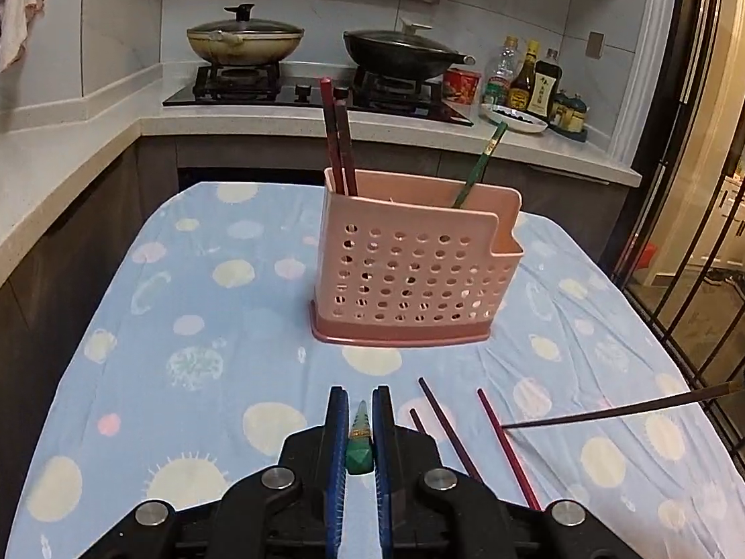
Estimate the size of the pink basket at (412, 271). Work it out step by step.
True span ≈ 15.9 cm
Edge pixels: (410, 345), (427, 177)
Span in pixels = √((427 − 410)² + (345 − 177)²) = 169 px
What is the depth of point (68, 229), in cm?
50.8
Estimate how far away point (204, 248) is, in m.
0.47
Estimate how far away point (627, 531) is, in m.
0.24
